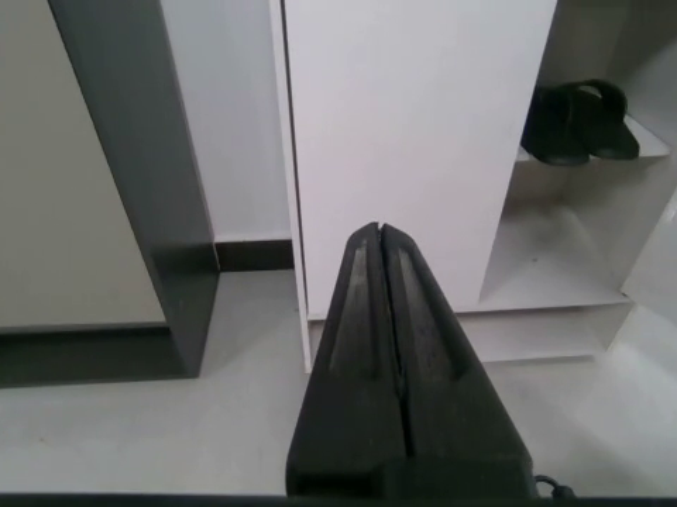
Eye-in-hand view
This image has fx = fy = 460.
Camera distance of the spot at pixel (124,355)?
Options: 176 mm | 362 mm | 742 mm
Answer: 742 mm
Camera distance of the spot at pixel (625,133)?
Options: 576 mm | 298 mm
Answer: 576 mm
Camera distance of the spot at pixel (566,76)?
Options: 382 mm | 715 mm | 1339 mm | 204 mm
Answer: 715 mm
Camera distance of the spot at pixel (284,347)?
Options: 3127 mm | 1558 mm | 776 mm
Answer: 776 mm
